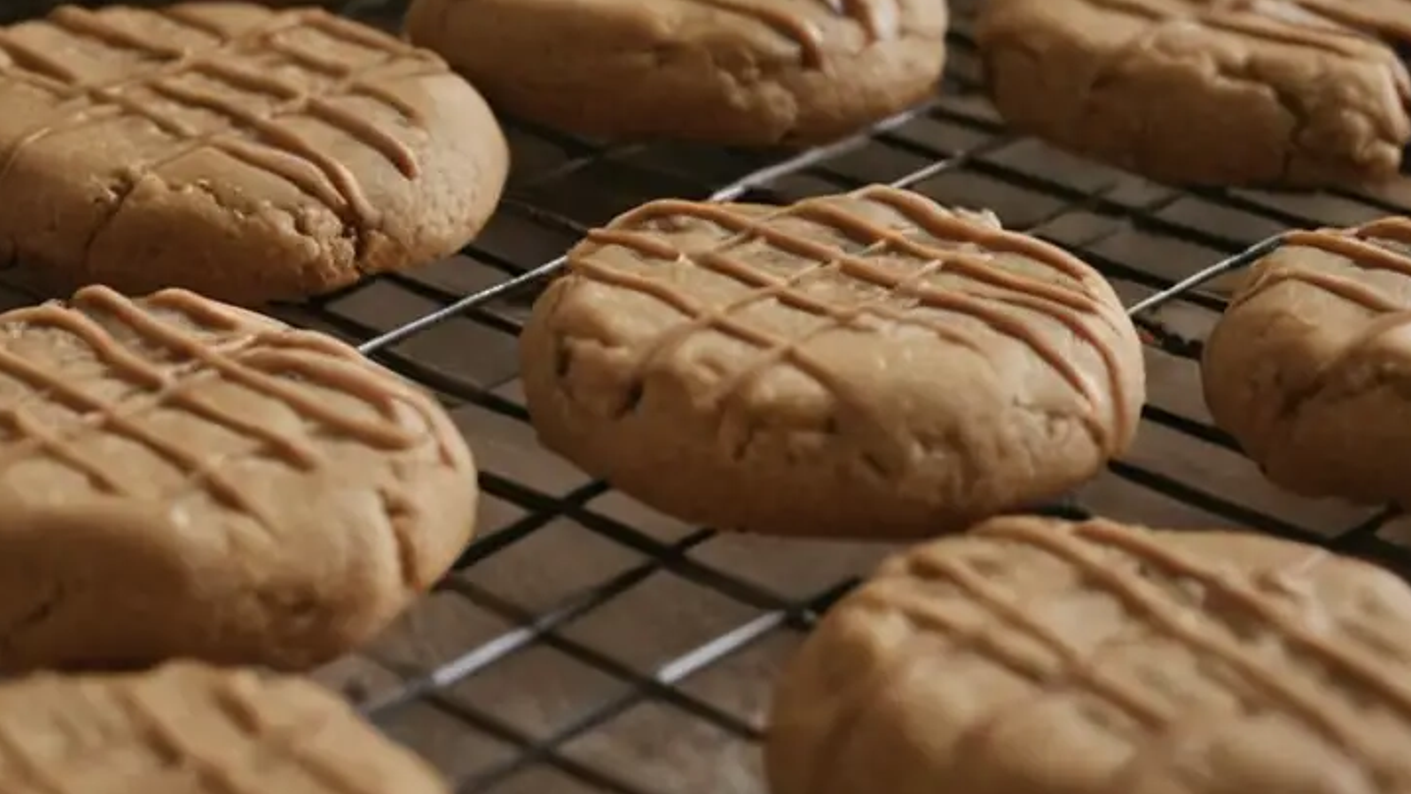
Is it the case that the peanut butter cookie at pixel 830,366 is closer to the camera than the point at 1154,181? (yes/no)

Yes.

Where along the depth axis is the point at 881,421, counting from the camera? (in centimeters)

47.5 centimeters.

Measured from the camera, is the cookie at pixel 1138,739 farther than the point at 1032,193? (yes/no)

No.

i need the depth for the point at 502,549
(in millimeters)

482 millimeters.

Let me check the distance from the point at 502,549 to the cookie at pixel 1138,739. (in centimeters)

8.5 centimeters.

